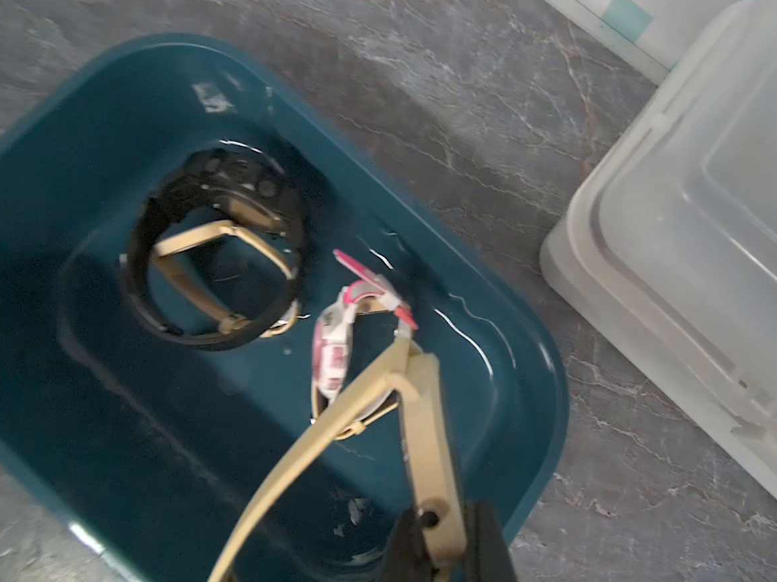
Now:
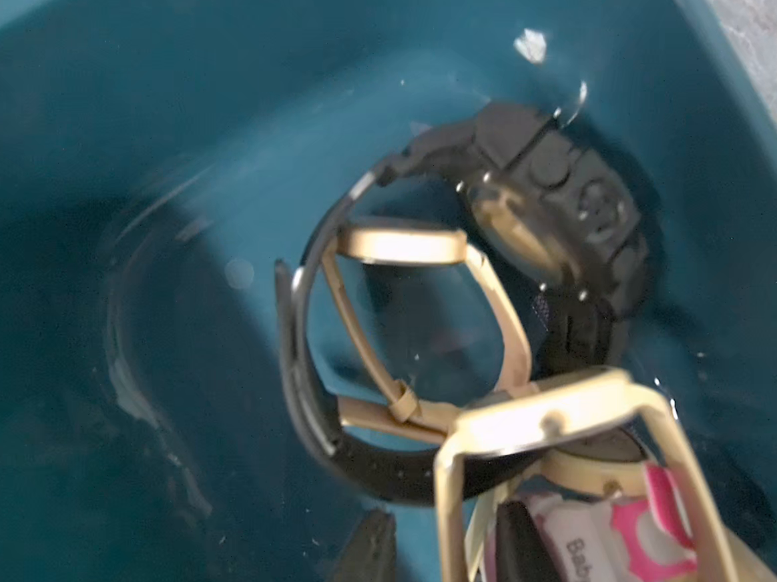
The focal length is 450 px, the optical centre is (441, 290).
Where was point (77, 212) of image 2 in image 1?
[30, 264]
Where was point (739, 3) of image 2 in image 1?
[391, 43]
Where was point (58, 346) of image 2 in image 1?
[34, 333]
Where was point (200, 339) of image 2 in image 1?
[115, 318]
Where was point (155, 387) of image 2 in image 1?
[95, 350]
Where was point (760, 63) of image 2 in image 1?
[413, 71]
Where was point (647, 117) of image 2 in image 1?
[291, 125]
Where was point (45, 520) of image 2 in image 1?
[40, 394]
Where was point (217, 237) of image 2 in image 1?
[111, 262]
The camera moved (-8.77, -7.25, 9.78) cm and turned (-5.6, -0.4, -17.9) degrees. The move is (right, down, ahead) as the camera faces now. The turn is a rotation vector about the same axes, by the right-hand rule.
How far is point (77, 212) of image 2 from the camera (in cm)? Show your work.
Same point in image 1: (30, 264)
Lens distortion: small
Without the rotation = (30, 264) rotated by (5.6, 0.4, 17.9) degrees = (61, 93)
Disparity in y = 93 - 212 = -119 px
Pixels from centre = 93 - 290 = -197 px
Depth = (focal length · move down - pixels from centre · move ahead) / disparity = (450 · (-7.25) - (-197) · 9.78) / (-119) = (-3262.5 - (-1926.66)) / (-119) = -1335.84 / (-119) = 11.2 cm
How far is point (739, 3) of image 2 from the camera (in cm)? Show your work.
Same point in image 1: (391, 43)
Lens distortion: small, but non-square pixels can throw off triangulation
Depth by eye ≈ 16.2 cm
